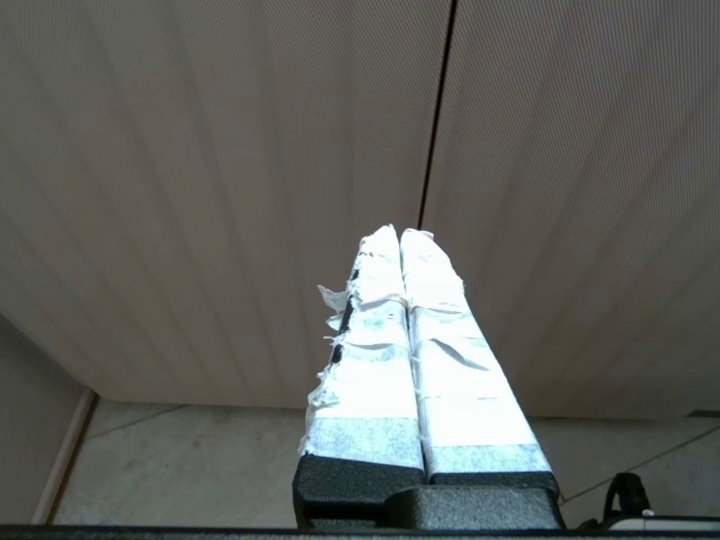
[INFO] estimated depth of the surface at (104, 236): 40.3 centimeters
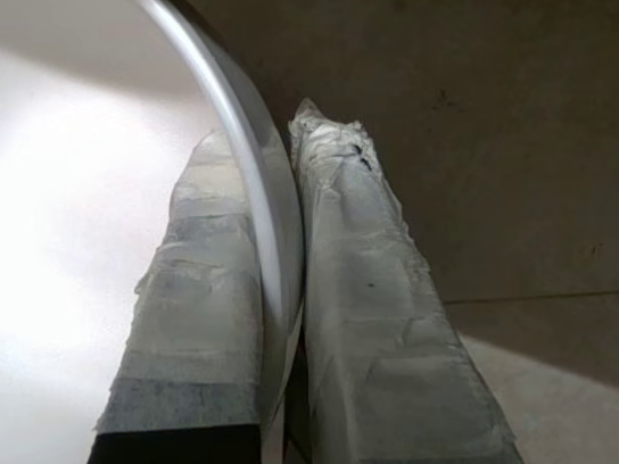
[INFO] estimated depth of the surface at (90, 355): 15.5 centimeters
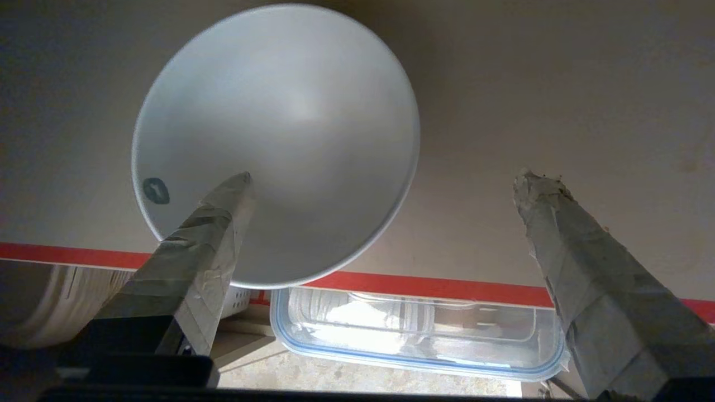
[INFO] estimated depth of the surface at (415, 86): 21.1 centimeters
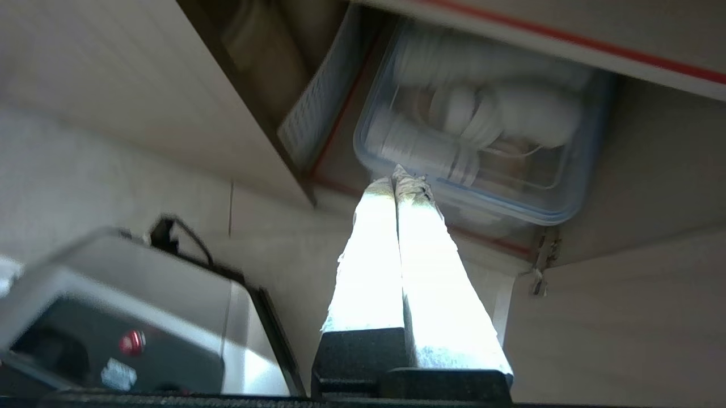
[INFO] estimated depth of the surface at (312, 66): 59.0 centimeters
